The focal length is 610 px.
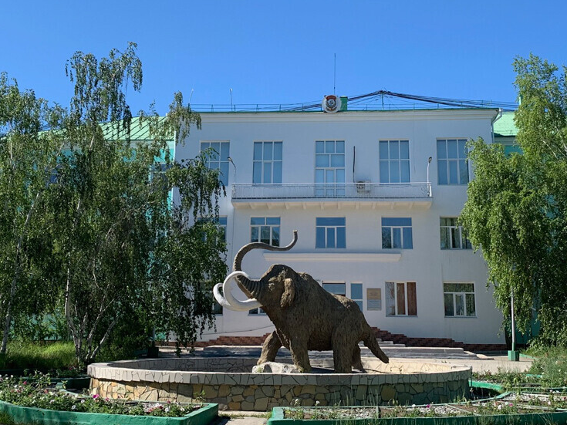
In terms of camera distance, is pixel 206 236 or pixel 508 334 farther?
pixel 508 334

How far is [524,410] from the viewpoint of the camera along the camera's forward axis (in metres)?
9.15

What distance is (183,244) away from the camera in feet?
68.7

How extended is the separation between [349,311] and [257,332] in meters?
18.5

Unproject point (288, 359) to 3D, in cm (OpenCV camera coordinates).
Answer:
(14, 361, 1509)

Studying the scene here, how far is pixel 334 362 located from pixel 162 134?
13106mm

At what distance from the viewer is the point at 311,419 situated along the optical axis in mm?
8140

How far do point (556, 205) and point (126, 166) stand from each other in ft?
55.6

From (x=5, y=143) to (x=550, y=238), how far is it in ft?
67.1

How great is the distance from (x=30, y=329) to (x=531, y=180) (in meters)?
21.0

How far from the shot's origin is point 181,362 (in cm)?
1395

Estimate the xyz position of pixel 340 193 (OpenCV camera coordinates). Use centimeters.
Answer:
(292, -98, 3129)

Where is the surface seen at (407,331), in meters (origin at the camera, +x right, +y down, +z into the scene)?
(6.11, 5.84, 29.94)

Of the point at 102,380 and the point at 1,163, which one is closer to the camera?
the point at 102,380

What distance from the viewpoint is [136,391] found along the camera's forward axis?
34.8 feet

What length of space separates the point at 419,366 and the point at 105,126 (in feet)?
45.9

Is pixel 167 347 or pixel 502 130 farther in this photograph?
pixel 502 130

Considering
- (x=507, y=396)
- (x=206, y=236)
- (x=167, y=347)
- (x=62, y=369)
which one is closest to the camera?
(x=507, y=396)

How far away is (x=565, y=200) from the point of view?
2384cm

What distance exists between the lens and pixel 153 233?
67.0 ft

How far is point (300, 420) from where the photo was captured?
7.91 m

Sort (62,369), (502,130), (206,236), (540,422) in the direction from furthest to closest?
1. (502,130)
2. (206,236)
3. (62,369)
4. (540,422)

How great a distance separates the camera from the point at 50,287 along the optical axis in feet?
64.9
